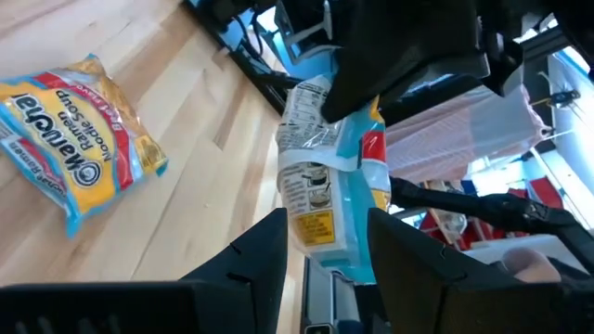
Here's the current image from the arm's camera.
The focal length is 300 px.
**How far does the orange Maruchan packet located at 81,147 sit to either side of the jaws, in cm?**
Just about 18.9 cm left.

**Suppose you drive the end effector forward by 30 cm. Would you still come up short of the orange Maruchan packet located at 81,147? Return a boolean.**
false

